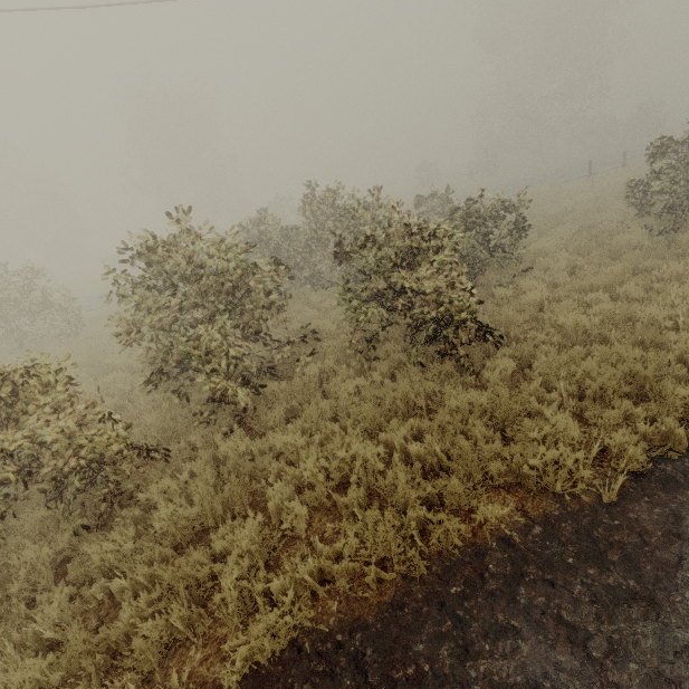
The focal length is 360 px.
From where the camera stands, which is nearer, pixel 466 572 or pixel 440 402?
pixel 466 572

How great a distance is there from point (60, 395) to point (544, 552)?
20.0ft

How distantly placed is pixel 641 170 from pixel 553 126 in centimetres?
2289

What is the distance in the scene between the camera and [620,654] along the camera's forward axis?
2907 millimetres

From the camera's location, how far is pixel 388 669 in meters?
3.12

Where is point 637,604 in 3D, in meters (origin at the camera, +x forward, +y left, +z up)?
(3.17, -2.58, -2.30)

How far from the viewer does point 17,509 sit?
5404 millimetres

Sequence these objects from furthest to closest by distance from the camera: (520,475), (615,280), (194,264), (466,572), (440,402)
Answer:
(615,280) > (194,264) > (440,402) > (520,475) > (466,572)

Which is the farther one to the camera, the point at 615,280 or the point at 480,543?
the point at 615,280

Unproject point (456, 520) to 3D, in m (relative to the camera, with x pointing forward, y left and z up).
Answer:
(3.78, -1.18, -1.87)

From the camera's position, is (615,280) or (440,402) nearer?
(440,402)

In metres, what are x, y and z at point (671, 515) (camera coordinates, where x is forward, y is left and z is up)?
(3.77, -3.42, -1.79)

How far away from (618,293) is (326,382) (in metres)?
6.51

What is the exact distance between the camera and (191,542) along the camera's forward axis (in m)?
4.76

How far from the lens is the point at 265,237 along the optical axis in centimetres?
1309

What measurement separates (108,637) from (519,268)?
1102cm

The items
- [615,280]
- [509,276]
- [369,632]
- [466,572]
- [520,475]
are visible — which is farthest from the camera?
[509,276]

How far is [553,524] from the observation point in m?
3.94

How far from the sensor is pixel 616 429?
176 inches
